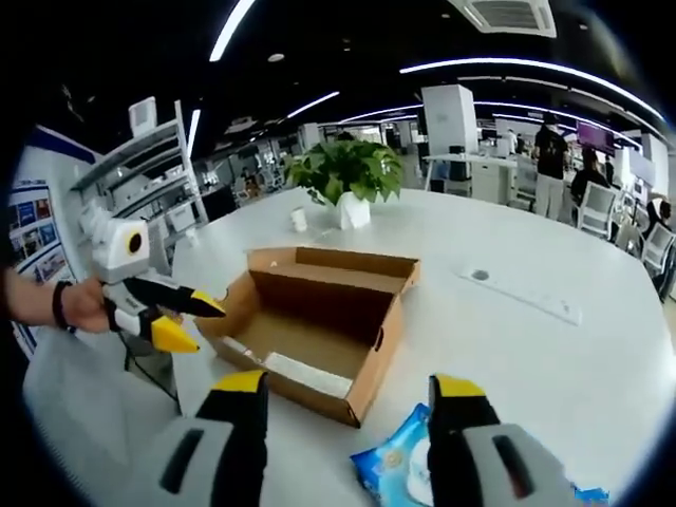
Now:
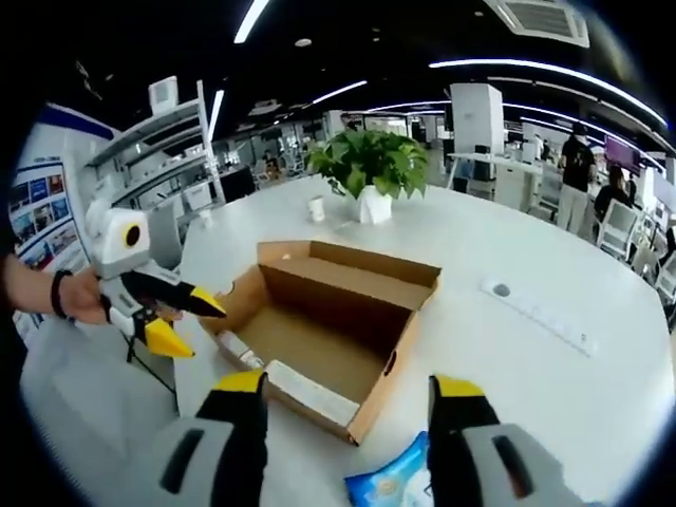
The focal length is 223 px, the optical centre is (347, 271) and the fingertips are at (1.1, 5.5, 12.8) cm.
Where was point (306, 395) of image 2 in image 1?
[304, 377]
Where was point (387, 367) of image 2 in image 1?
[376, 343]
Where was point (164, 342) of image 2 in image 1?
[170, 336]
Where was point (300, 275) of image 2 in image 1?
[288, 275]
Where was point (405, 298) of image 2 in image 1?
[386, 287]
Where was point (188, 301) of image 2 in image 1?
[189, 303]
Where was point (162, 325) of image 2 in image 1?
[167, 321]
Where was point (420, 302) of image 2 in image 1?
[400, 287]
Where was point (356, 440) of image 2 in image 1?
[356, 415]
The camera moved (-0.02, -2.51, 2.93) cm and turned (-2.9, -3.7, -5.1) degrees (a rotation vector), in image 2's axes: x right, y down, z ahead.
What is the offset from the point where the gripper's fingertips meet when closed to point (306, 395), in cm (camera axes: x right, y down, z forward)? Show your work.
In image 1: (304, 377)
Lens distortion: too large to triangulate
Depth by eye ≈ 19.8 cm
Right of the camera ≈ -4.1 cm
Down from the camera ≈ 12.5 cm
Offset = (right, down, depth) - fingertips = (-4.1, 12.5, 19.8) - (1.1, 5.5, 12.8) = (-5.2, 7.0, 7.0) cm
Between the fingers? no
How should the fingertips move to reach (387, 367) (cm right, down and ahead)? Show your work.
In image 1: (376, 343)
Lens distortion: too large to triangulate
Depth by eye ≈ 20.2 cm
Right of the camera ≈ 3.9 cm
Down from the camera ≈ 9.3 cm
Offset = (right, down, depth) - fingertips = (3.9, 9.3, 20.2) - (1.1, 5.5, 12.8) = (2.8, 3.8, 7.4) cm
Between the fingers? no
